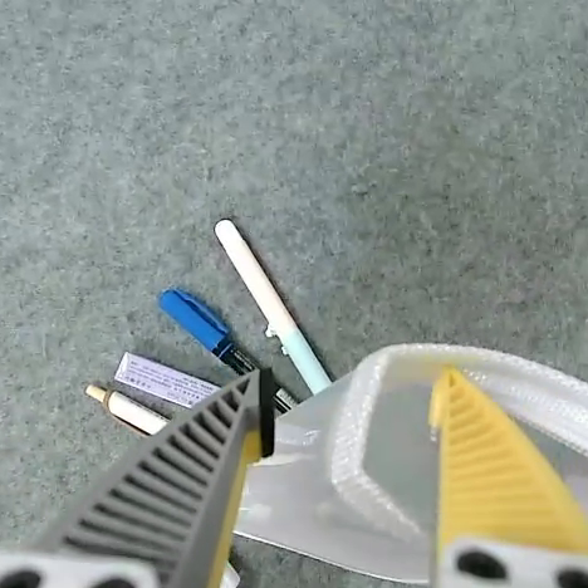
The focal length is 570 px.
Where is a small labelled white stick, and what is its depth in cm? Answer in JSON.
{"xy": [165, 378], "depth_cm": 28.6}
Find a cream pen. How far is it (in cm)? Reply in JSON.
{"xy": [126, 407], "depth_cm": 29.4}
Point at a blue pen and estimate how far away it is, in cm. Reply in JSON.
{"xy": [201, 322], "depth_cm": 29.6}
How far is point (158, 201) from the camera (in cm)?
30.9
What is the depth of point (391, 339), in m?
0.309
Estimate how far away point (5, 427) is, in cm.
29.6
